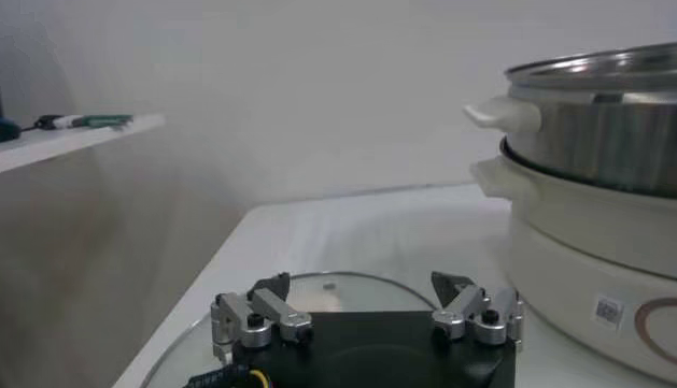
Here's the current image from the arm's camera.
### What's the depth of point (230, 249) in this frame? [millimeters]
~557 millimeters

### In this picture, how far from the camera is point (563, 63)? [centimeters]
~39.4 centimeters

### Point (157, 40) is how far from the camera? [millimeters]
~648 millimeters

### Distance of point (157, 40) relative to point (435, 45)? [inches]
~19.6 inches

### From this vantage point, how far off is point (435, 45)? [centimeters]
~60.7 centimeters

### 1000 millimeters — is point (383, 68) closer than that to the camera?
Yep

